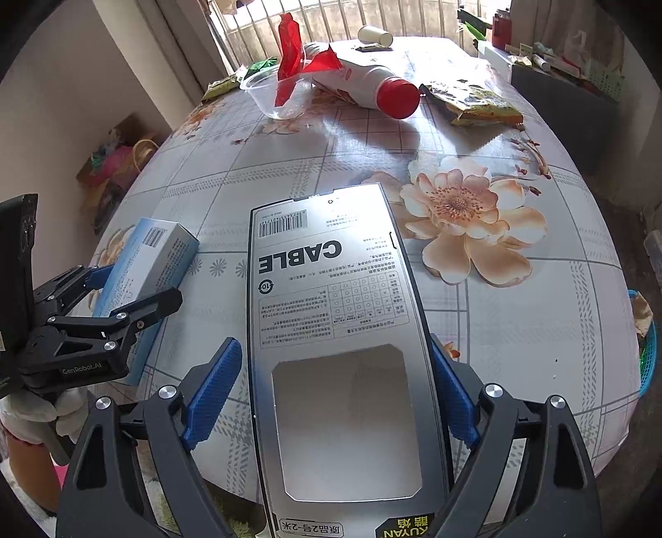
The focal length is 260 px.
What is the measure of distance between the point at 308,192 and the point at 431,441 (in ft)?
0.573

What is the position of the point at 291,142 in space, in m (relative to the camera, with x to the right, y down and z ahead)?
(-0.036, -0.130, 0.226)

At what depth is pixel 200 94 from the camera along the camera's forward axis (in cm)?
94.7

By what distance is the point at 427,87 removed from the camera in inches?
7.82

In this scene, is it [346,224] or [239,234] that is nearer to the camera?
[346,224]

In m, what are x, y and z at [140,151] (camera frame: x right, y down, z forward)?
(-0.823, -0.539, 0.795)

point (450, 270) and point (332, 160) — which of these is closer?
point (450, 270)

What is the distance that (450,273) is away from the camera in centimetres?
13.2

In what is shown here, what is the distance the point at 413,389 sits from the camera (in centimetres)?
8.6

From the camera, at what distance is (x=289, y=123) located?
0.247m

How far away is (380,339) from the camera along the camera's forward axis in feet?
0.327

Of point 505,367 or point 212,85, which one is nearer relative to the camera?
point 505,367

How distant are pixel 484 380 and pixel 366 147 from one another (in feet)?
0.632

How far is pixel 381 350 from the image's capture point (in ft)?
0.319

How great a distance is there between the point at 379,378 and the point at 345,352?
0.057 feet

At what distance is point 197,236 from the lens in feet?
0.642

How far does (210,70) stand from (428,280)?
1364 mm
